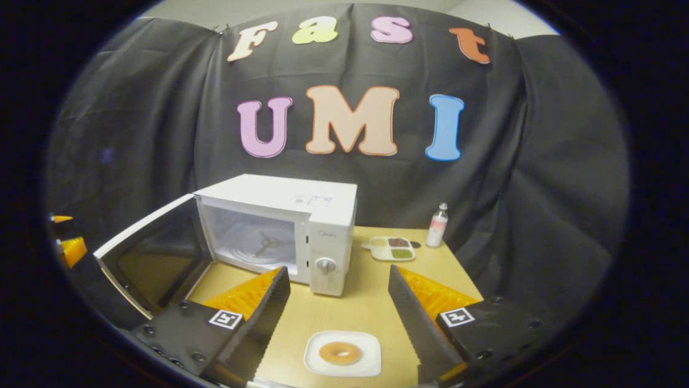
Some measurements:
In this photo, of point (177, 191) and point (239, 87), the one closer to the camera is point (239, 87).
The depth at point (177, 184) is 80.8 centimeters.
The range from the camera to point (264, 247) is 51.4 centimeters.
From where the picture was taken, point (283, 58) is about 61.4 centimeters away.
